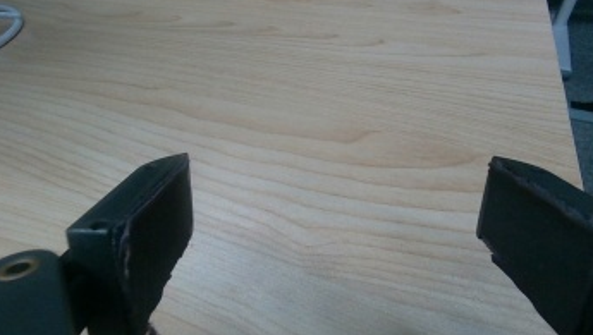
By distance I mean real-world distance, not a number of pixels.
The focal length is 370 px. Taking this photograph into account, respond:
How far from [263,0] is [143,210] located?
29.2 centimetres

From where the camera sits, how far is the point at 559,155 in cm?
17.1

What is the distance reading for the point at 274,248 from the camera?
0.15 metres

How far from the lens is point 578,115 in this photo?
3.583 feet

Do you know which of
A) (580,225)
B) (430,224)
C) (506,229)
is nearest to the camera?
(580,225)

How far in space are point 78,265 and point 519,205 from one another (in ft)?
0.29

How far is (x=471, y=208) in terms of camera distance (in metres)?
0.15

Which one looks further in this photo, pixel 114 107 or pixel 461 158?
pixel 114 107

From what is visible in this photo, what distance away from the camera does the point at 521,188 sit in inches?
3.10

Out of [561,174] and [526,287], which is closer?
[526,287]

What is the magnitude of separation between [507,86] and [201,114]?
0.17m

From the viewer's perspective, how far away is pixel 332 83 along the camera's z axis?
0.22m

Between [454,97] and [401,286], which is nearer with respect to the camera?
[401,286]

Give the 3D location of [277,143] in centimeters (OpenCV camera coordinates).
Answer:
(-1.0, -1.2, 18.9)

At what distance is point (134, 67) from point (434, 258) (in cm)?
22.1

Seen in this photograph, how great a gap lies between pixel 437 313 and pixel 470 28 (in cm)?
21.7

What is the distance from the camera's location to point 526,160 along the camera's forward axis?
0.17 meters

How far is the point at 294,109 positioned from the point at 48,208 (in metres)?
0.13

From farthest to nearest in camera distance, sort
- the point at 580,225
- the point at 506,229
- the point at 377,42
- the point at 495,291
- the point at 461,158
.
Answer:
1. the point at 377,42
2. the point at 461,158
3. the point at 495,291
4. the point at 506,229
5. the point at 580,225

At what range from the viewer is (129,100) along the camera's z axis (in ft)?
0.73

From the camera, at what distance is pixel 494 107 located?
0.20 meters

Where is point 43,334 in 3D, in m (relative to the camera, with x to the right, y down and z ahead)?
(-0.032, 0.021, 0.047)

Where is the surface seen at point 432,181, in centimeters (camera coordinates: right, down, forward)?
(6.0, 0.6, 16.5)
